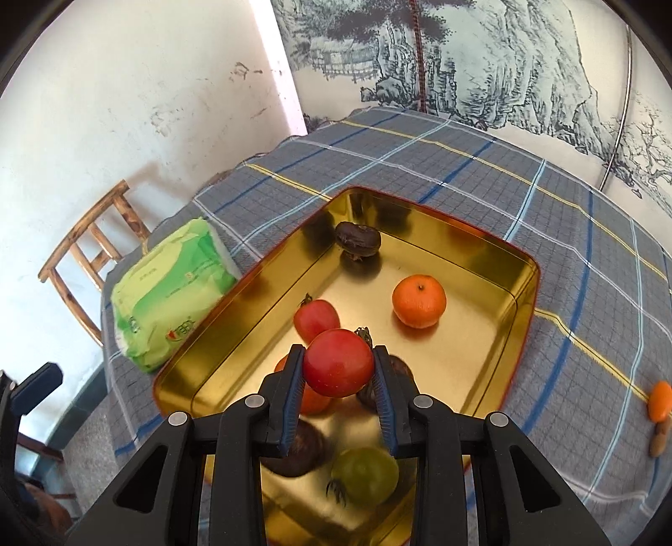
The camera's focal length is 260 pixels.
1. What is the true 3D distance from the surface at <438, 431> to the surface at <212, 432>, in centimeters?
7.0 centimeters
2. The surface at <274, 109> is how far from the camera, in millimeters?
812 millimeters
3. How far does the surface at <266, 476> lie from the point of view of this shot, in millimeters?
136 millimeters
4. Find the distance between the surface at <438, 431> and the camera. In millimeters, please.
62 millimeters
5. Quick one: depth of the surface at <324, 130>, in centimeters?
44.4 centimeters
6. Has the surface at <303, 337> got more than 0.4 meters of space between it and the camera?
No
